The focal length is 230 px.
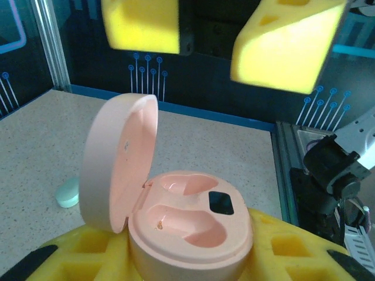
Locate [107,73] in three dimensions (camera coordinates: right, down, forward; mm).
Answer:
(-263, -216, 743)

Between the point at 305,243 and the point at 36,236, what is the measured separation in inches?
16.50

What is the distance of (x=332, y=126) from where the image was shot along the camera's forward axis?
0.672m

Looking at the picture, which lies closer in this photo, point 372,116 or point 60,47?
point 372,116

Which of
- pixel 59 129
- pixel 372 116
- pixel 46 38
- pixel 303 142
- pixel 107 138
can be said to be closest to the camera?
pixel 107 138

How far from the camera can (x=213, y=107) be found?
2.376ft

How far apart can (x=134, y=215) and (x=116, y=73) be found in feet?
2.427

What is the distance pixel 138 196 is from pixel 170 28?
9.6cm

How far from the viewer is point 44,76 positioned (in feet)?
2.367

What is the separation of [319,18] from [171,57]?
632 mm

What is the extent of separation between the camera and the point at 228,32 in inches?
5.73

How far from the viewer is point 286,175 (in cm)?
51.2

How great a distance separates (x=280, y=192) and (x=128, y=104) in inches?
18.96

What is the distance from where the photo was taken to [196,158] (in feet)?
1.766

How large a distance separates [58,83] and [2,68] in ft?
0.608

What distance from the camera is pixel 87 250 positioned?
0.217 feet

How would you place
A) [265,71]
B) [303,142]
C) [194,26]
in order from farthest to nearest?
[303,142] → [194,26] → [265,71]

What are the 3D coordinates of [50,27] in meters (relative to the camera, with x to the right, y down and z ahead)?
(-0.405, -0.334, 0.666)

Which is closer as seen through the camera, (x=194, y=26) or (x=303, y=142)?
(x=194, y=26)

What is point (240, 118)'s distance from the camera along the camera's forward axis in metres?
0.718

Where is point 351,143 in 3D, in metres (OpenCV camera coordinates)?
(0.253, 0.006, 0.349)

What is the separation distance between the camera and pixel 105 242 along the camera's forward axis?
0.218 ft
